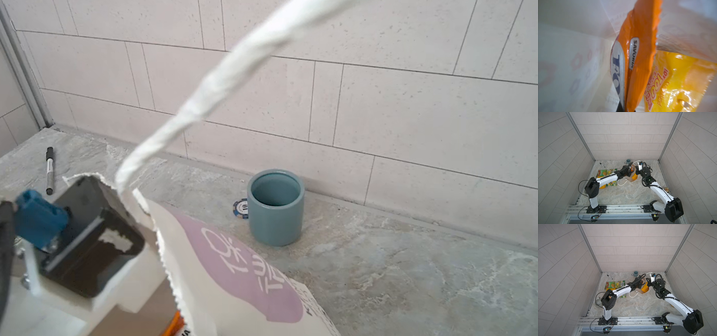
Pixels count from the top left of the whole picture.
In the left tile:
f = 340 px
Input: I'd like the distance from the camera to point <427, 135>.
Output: 48.6 cm from the camera.
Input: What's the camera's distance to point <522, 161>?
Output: Around 46.2 cm.
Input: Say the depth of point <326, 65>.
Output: I'd say 47.8 cm.
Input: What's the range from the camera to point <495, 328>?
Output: The depth is 41.1 cm.
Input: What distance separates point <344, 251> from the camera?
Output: Point <344, 251> sits about 48.2 cm away.
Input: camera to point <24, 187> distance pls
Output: Looks like 56.7 cm.
